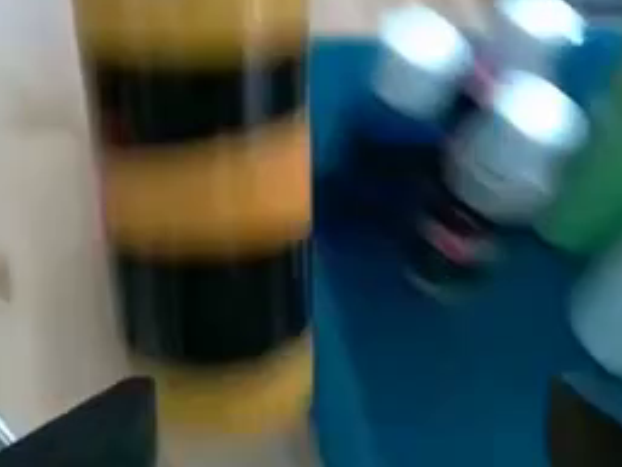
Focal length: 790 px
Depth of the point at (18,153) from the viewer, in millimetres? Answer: 325 millimetres
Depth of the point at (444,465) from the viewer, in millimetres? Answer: 288 millimetres
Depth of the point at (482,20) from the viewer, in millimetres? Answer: 431 millimetres
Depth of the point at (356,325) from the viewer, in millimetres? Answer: 313 millimetres
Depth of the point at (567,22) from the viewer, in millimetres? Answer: 279 millimetres
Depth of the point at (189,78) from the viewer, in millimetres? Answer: 102 millimetres
